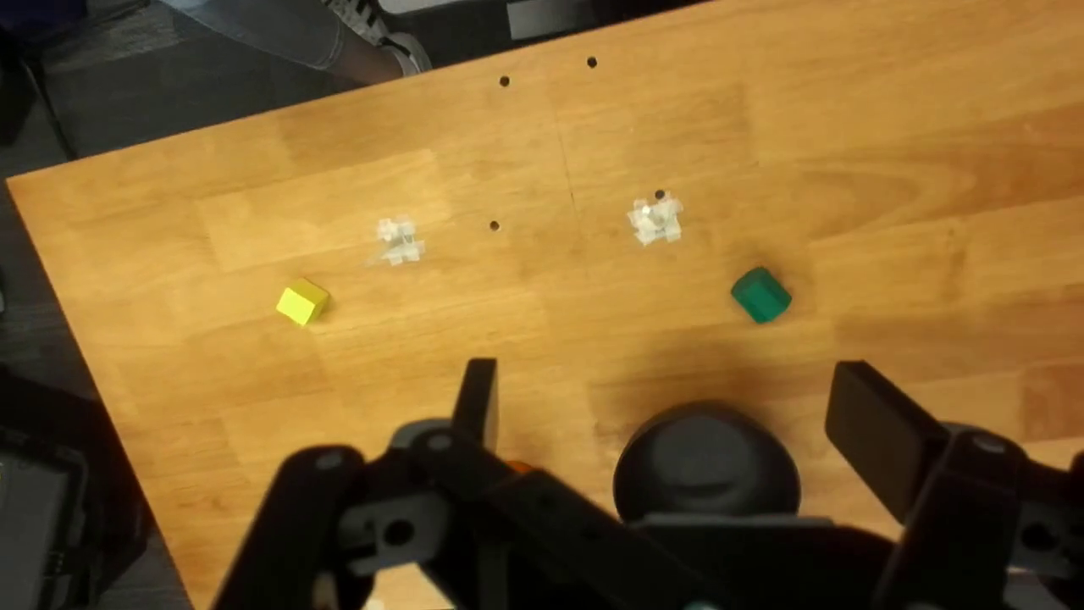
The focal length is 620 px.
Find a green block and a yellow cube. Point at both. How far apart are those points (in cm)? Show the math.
Green block: pixel (758, 291), depth: about 54.2 cm
Yellow cube: pixel (302, 302), depth: about 62.8 cm
Difference across the image: about 43.1 cm
Depth difference = 62.8 - 54.2 = 8.6 cm
Straight-line distance = sqrt(difference across the image^2 + depth difference^2) = sqrt(43.1^2 + 8.6^2) = 43.9 cm
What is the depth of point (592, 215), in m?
0.584
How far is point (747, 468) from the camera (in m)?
0.636
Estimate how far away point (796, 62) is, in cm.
51.7
